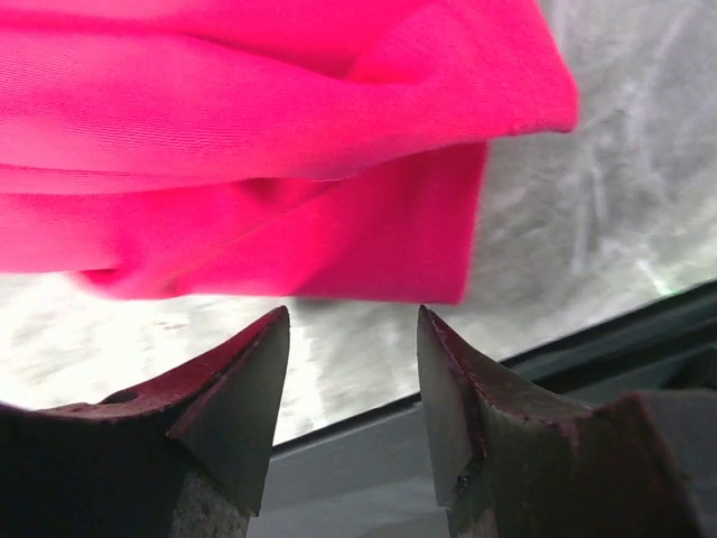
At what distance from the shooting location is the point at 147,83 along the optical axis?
0.104m

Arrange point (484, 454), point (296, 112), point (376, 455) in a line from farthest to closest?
1. point (376, 455)
2. point (296, 112)
3. point (484, 454)

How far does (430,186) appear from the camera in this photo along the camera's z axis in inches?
5.18

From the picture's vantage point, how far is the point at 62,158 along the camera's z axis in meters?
0.108

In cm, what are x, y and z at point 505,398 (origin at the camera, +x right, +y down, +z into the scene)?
(2.4, 2.3, 7.7)

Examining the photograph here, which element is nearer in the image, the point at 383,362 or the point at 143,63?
the point at 143,63

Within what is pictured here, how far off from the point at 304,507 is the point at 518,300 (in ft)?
0.482

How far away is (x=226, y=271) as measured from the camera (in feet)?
0.486

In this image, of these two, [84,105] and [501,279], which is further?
[501,279]

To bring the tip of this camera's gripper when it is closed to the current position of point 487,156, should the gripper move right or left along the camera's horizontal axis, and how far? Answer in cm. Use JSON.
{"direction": "right", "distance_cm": 4.0}

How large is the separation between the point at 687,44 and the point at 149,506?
15.3 cm

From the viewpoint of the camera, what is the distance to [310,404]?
7.11 inches

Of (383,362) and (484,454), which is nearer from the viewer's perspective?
(484,454)

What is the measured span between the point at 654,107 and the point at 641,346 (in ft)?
0.271

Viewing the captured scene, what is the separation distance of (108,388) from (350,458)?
10.7 centimetres

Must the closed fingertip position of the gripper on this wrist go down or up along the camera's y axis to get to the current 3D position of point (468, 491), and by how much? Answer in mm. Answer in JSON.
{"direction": "down", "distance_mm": 20}

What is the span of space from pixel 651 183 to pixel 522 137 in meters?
0.042

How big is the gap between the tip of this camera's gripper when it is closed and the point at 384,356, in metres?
0.026

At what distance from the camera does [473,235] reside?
0.458 feet

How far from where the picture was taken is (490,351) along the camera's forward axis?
0.162 metres

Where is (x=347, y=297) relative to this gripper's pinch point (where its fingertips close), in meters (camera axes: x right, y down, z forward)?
(-0.001, -0.008, 0.003)

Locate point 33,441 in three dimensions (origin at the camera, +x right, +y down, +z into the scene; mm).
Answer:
(-32, 17, 42)

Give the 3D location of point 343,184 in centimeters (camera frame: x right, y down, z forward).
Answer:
(-0.7, -2.5, 13.3)

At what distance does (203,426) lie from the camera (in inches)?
2.94

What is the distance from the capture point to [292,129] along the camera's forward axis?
0.103 meters

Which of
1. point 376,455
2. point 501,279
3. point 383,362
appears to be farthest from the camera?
point 376,455
